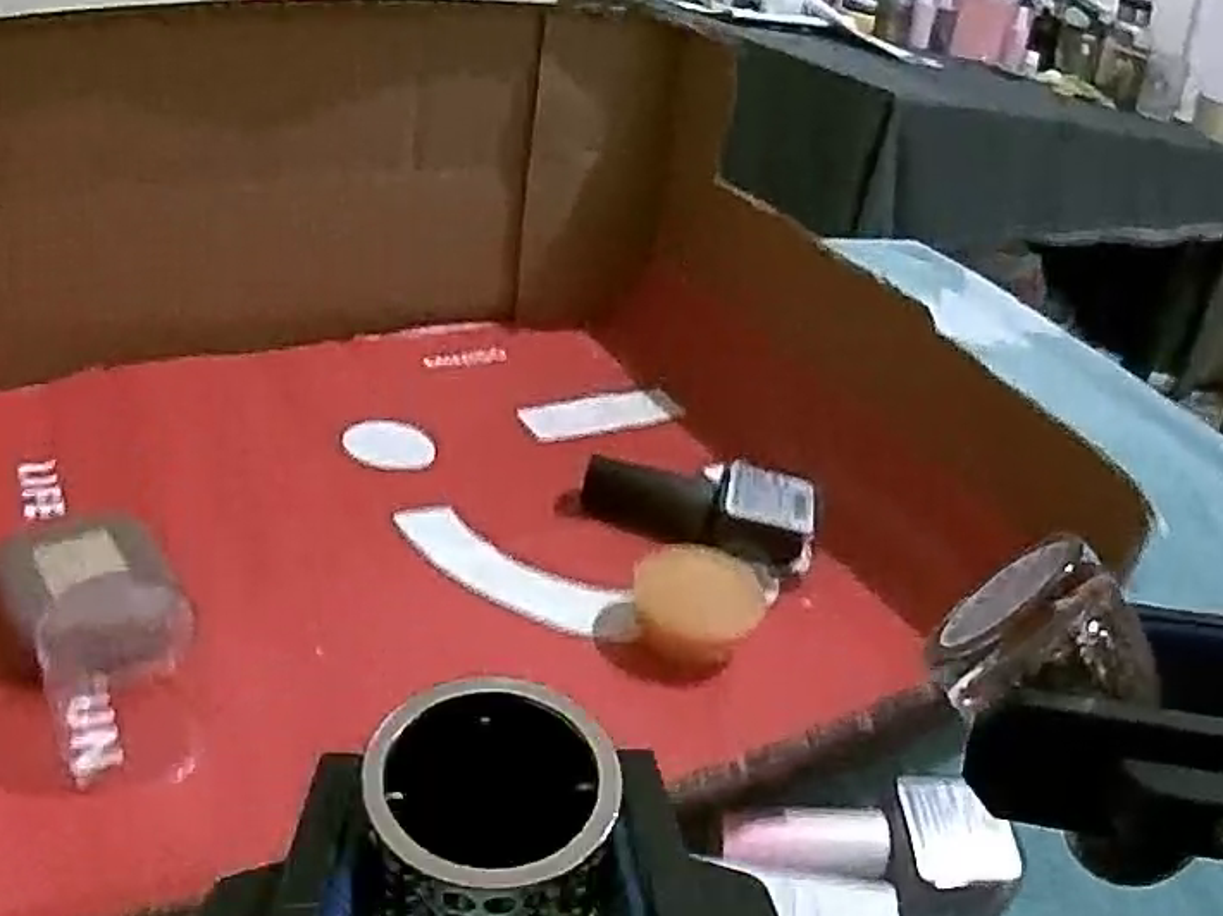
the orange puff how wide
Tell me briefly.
Somewhere near 3.6 cm.

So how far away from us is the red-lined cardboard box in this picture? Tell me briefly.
Roughly 36.8 cm.

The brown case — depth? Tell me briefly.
About 25.4 cm from the camera.

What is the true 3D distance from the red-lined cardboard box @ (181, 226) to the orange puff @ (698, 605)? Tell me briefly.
Best guess: 22.8 cm.

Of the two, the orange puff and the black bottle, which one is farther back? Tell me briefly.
That's the black bottle.

